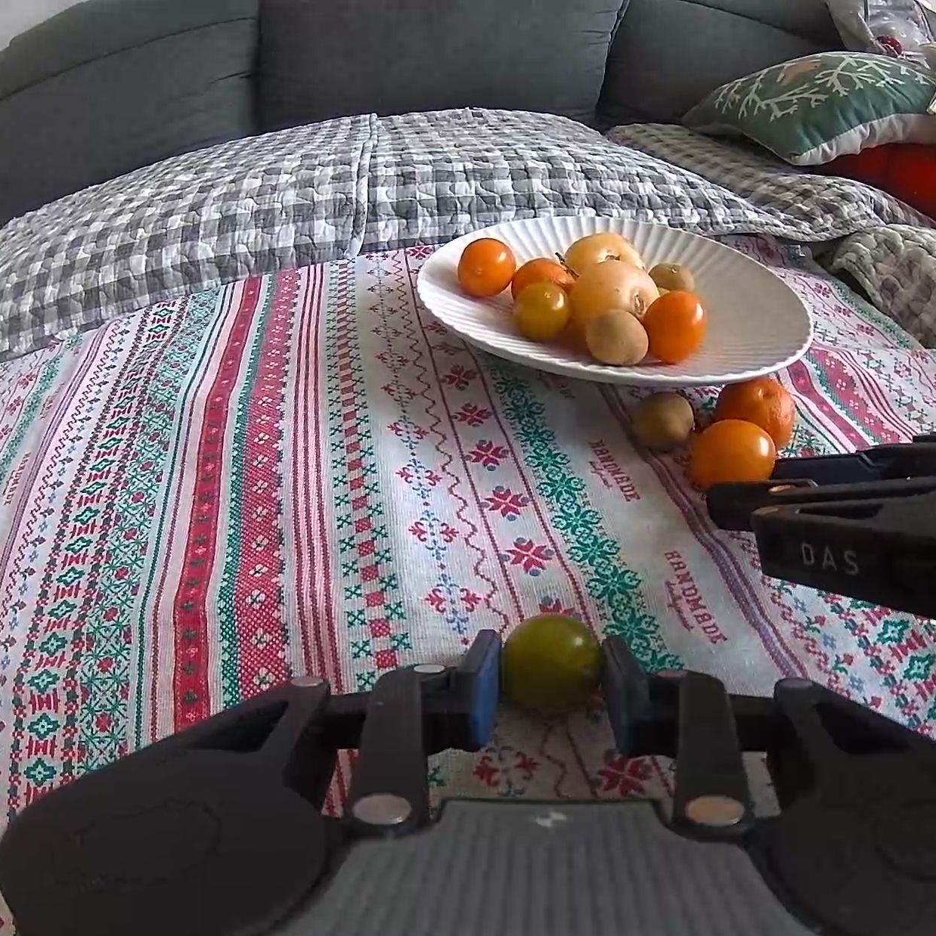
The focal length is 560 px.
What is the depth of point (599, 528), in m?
0.215
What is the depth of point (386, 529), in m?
0.197
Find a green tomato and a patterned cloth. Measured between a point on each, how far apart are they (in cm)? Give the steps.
Green tomato: at (553, 663), depth ≈ 14.0 cm
Patterned cloth: at (265, 491), depth ≈ 20.9 cm
Gap across the image ≈ 12.6 cm
Depth gap = 20.9 - 14.0 = 6.9 cm
Distance = √(gap across the image² + depth gap²) = √(12.6² + 6.9²) = 14.4 cm
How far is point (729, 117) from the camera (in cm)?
59.1
